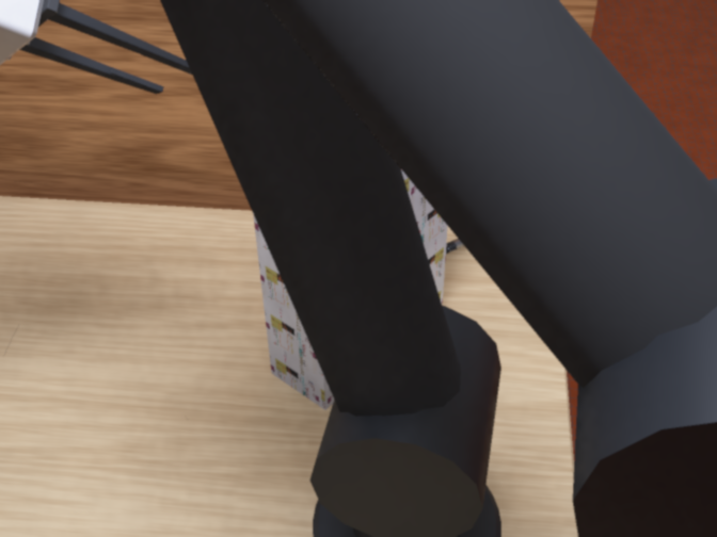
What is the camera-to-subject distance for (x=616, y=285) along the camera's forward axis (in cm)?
27.4

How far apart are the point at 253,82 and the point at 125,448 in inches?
17.05

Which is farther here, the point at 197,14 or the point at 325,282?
the point at 325,282

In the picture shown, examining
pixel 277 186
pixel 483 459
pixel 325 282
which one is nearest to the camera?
pixel 277 186

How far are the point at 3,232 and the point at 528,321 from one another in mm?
746

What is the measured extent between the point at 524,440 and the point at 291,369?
0.196 meters

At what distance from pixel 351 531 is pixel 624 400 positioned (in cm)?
39.2

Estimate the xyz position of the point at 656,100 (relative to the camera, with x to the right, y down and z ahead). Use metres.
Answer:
(0.897, -0.505, 2.726)

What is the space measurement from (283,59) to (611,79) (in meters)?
0.141

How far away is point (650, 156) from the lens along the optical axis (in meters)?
0.278

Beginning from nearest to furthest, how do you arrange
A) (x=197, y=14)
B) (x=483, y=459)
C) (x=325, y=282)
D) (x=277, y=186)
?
(x=197, y=14), (x=277, y=186), (x=325, y=282), (x=483, y=459)

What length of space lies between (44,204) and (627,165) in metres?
0.797

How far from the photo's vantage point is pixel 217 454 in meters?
0.716

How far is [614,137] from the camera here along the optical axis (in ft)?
0.901

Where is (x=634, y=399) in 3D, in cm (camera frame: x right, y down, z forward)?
(8.0, 3.8, 26.4)

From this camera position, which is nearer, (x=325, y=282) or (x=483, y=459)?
(x=325, y=282)

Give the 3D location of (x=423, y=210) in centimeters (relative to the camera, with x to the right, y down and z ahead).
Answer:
(5.1, -4.6, 72.4)

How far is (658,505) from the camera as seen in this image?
269 mm

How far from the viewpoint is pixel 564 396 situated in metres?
0.754

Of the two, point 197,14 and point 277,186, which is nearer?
point 197,14

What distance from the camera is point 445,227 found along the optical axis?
767 millimetres

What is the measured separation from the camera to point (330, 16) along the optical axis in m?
0.288

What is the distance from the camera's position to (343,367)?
0.483m
